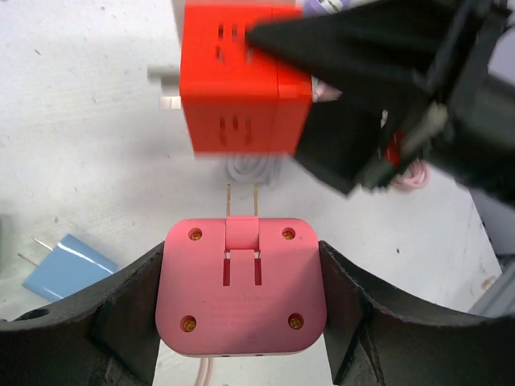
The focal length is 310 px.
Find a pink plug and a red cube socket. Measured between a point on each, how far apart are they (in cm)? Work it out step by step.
Pink plug: at (242, 285), depth ≈ 12.0 cm
Red cube socket: at (247, 102), depth ≈ 13.5 cm
Gap in the image plane ≈ 7.5 cm
Depth gap = 13.5 - 12.0 = 1.5 cm
Distance = sqrt(gap in the image plane^2 + depth gap^2) = sqrt(7.5^2 + 1.5^2) = 7.6 cm
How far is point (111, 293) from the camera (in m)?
0.088
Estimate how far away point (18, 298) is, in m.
0.213
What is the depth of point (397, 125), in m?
0.136
